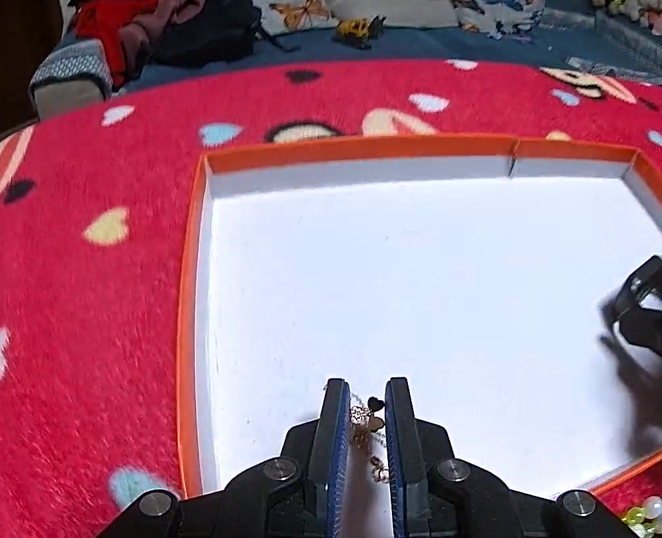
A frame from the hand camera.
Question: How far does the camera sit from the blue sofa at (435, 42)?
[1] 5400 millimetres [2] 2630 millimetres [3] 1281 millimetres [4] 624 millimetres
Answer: [3]

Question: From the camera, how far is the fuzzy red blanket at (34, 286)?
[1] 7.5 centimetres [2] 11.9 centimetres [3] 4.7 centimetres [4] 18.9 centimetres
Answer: [4]

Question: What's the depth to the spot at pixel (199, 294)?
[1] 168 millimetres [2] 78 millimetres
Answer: [1]

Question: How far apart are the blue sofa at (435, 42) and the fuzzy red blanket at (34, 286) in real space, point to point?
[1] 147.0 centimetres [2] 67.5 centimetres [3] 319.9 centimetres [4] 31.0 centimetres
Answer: [1]

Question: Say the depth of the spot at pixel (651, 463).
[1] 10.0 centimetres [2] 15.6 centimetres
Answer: [1]

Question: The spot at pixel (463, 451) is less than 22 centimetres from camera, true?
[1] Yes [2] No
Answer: [1]

